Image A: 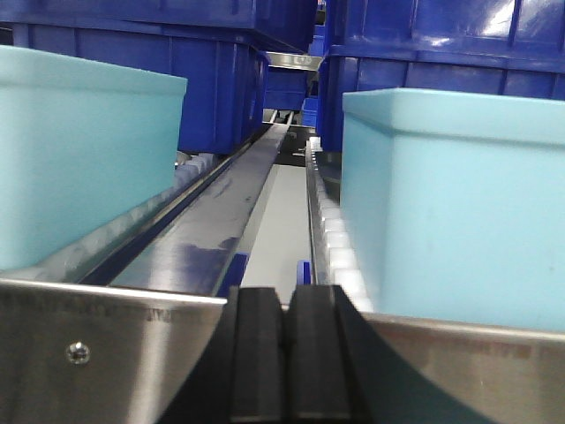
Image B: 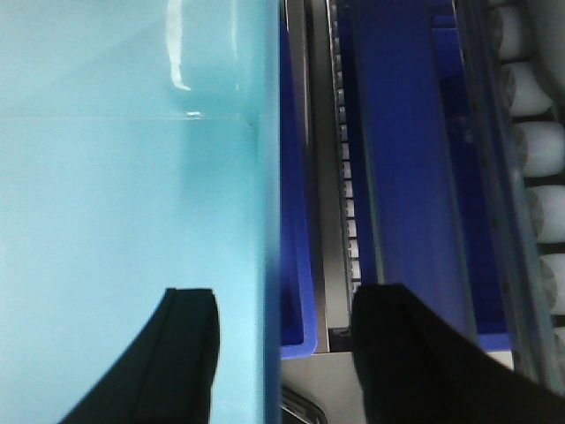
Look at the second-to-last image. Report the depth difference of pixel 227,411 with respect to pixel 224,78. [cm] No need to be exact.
Roughly -54 centimetres.
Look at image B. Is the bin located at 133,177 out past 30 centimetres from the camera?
no
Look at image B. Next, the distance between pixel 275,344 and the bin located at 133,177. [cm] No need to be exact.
Straight line: 13 centimetres.
